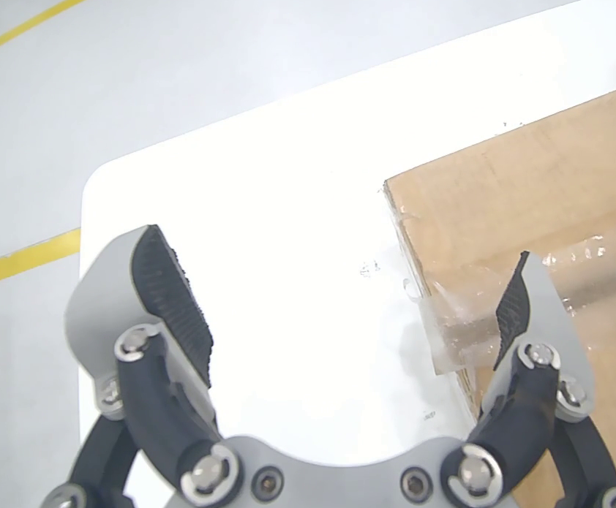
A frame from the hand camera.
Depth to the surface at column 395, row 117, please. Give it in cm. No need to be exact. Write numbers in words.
Forty-five centimetres.
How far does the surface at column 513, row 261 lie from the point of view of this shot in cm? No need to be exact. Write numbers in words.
Twenty-one centimetres.
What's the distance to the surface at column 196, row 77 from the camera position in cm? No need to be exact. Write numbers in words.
One hundred forty-three centimetres.
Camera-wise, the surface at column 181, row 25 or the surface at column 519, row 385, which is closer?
The surface at column 519, row 385.
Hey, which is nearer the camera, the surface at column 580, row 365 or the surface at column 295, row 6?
The surface at column 580, row 365.
